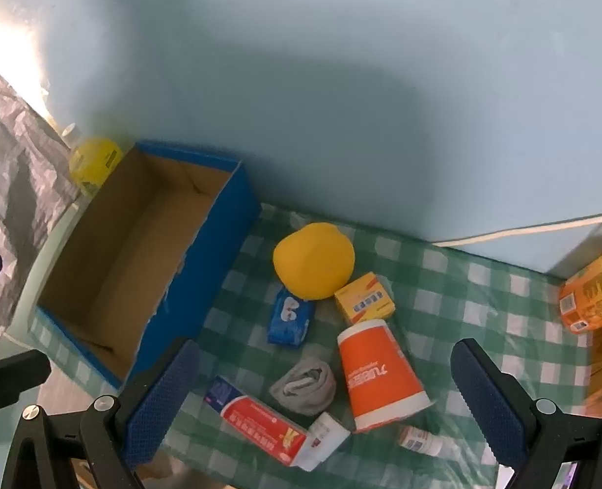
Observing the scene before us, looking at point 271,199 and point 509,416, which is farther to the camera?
point 271,199

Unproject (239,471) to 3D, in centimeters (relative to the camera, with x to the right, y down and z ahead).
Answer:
(-8.3, 26.9, 28.2)

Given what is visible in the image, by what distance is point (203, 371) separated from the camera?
1.141 ft

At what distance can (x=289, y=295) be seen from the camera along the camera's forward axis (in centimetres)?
35.8

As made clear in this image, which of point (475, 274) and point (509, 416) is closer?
point (509, 416)

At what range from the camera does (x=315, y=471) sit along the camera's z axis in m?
0.280

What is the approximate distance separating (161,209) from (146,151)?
0.342 feet

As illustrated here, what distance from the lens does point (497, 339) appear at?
314mm

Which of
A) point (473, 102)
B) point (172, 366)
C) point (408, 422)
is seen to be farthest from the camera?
point (408, 422)

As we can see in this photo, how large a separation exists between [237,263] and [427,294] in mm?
263

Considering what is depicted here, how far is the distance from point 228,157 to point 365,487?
0.463 metres

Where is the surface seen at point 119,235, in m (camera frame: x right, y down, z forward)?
(-0.305, -0.019, 0.438)

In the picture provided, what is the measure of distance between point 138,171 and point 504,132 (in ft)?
1.632

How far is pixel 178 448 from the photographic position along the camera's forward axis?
29.5 centimetres

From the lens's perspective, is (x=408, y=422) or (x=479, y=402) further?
(x=408, y=422)

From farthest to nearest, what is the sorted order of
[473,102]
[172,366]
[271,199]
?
1. [271,199]
2. [473,102]
3. [172,366]

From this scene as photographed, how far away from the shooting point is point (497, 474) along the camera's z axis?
233 millimetres

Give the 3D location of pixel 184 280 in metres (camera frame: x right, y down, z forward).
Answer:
(-0.132, 0.038, 0.323)

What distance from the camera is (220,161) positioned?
0.381 metres

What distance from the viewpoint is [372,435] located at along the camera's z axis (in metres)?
0.296

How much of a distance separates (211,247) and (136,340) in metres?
0.181

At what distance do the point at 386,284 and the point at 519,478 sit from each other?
351mm

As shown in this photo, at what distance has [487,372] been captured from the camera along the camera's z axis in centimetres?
7.3
